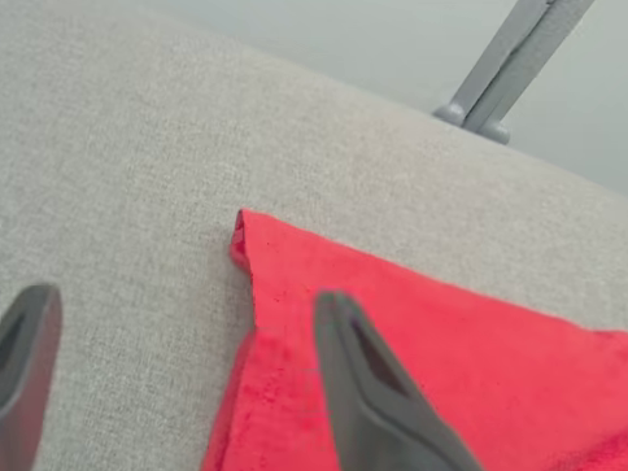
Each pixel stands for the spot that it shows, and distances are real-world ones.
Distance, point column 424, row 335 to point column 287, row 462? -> 4.0 inches
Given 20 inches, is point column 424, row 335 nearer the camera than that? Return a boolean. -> true
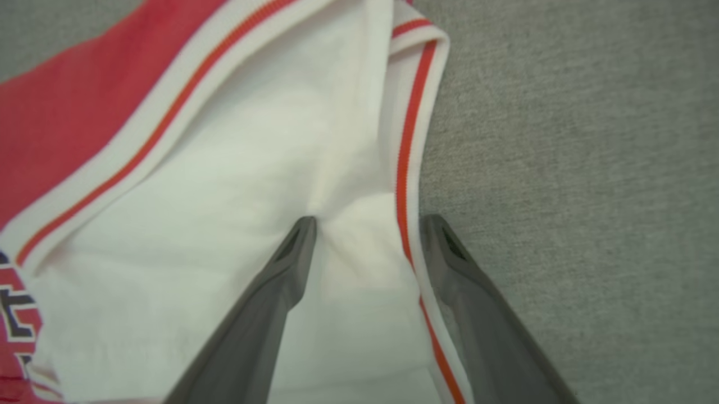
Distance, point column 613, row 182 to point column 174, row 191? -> 5.7 inches
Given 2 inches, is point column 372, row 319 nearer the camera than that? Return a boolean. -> false
